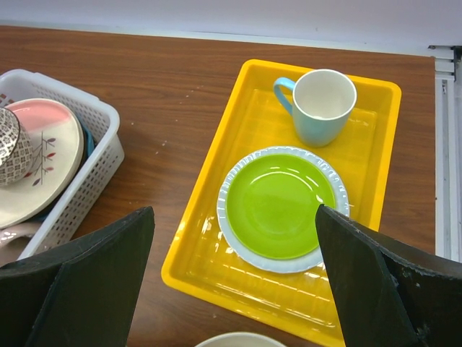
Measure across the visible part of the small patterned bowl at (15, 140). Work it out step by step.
Actual span ~ 8.0 cm
Opposite edges: (16, 118), (16, 181)
Apparent span = 181 - 118 = 63 px
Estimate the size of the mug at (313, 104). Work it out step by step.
Actual span ~ 9.0 cm
Opposite edges: (292, 116), (353, 83)
Apparent span = sqrt((353 - 292)**2 + (116 - 83)**2) = 69 px
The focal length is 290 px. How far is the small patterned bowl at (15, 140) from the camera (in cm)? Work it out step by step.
Distance from the camera = focal length * actual span / apparent span = 290 * 8.0 / 63 = 36.8 cm
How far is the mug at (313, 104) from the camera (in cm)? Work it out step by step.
Distance from the camera = focal length * actual span / apparent span = 290 * 9.0 / 69 = 37.8 cm
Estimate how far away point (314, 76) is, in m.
0.393
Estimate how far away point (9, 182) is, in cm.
36.0
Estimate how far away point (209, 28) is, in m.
0.598
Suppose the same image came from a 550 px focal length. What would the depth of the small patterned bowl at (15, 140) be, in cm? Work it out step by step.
Distance from the camera = focal length * actual span / apparent span = 550 * 8.0 / 63 = 69.8 cm
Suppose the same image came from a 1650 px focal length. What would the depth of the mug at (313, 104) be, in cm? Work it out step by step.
Distance from the camera = focal length * actual span / apparent span = 1650 * 9.0 / 69 = 215.2 cm
